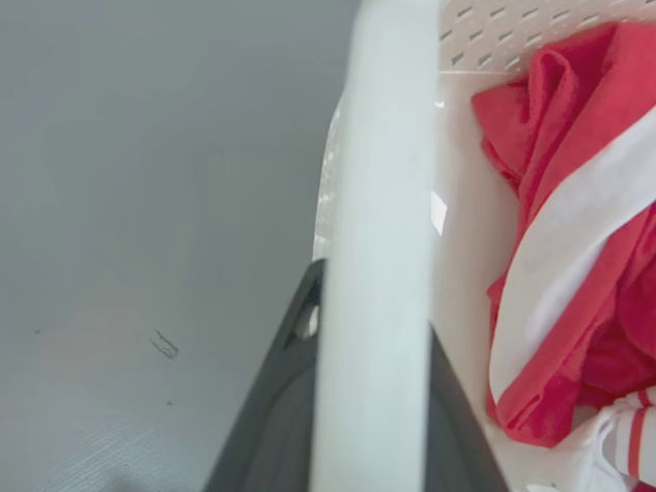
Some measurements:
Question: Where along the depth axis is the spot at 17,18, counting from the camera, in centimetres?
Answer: 31.5

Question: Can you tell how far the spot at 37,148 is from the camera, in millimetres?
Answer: 319

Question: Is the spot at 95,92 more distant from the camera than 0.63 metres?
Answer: No

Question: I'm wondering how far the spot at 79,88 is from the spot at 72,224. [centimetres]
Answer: 8.7

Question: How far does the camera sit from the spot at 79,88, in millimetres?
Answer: 323

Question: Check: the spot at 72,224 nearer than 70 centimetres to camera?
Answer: Yes

